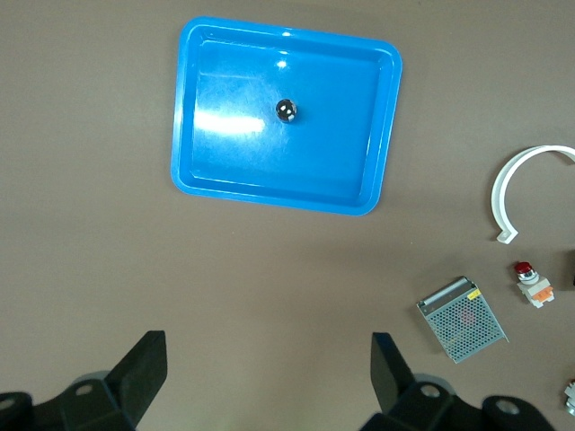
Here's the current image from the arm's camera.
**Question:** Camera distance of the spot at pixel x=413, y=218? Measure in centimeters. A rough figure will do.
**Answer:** 59 centimeters.

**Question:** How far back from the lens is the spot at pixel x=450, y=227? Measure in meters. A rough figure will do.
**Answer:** 0.59 meters.

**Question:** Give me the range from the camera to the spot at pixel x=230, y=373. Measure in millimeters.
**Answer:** 645 millimeters.

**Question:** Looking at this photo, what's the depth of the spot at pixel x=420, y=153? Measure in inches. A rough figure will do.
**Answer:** 22 inches.

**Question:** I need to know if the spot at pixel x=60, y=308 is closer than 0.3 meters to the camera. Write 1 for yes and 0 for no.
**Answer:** 0

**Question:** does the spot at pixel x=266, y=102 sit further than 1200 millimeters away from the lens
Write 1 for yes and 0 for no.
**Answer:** 0

